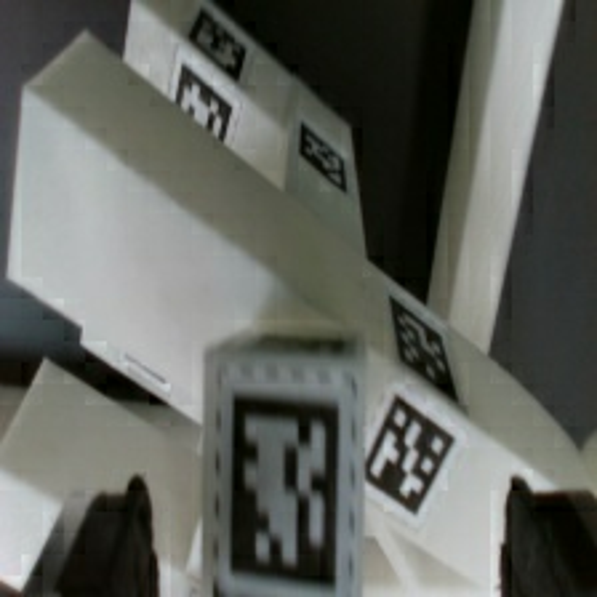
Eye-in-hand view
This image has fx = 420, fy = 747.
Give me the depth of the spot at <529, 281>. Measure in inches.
8.7 inches
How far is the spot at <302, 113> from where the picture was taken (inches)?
6.9 inches
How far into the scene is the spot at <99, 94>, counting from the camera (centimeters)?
10.3 centimeters
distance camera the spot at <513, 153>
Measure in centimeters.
16.8 centimeters
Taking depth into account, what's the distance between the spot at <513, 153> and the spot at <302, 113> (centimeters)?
8.5 centimeters
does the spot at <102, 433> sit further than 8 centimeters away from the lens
yes
